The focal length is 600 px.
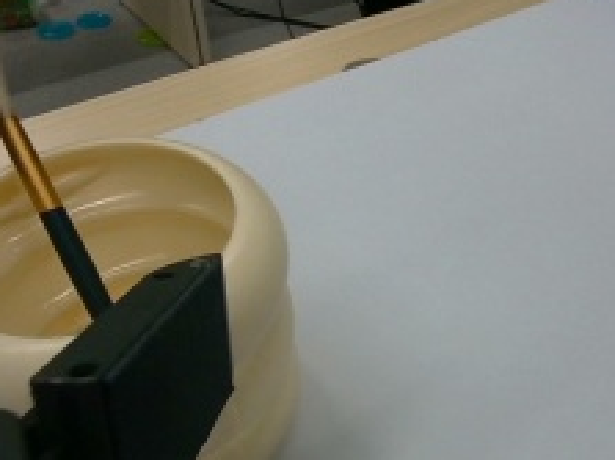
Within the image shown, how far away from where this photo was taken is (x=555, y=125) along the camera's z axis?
38.0 centimetres

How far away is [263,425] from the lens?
0.208m

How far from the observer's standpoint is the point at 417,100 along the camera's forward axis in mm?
406

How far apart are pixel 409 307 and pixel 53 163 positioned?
155mm

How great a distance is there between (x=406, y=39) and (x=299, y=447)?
0.382 m

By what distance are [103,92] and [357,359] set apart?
5.296 ft

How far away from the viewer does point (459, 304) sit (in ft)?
0.905

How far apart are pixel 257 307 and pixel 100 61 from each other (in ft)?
6.001

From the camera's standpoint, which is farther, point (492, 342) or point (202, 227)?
point (492, 342)

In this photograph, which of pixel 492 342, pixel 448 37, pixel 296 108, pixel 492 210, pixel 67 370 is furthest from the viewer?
pixel 448 37

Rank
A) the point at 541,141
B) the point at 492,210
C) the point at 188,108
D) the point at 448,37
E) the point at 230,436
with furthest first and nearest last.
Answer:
the point at 448,37
the point at 188,108
the point at 541,141
the point at 492,210
the point at 230,436

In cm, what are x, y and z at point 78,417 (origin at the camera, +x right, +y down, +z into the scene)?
(-2.4, 2.0, 6.9)

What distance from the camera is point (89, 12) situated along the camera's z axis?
2073 mm

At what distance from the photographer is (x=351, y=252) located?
30.5 cm

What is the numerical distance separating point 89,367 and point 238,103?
0.387 meters

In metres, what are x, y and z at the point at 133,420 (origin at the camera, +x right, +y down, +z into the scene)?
(-0.020, 0.022, 0.073)

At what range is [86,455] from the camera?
7.0 cm

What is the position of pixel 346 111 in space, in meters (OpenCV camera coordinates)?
(0.027, -0.078, 0.397)

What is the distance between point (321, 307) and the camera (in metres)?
0.279

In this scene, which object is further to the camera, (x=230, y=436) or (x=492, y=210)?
(x=492, y=210)

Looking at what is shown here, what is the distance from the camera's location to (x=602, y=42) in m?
0.462

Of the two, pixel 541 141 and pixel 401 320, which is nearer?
pixel 401 320

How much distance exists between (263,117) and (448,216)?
0.143m
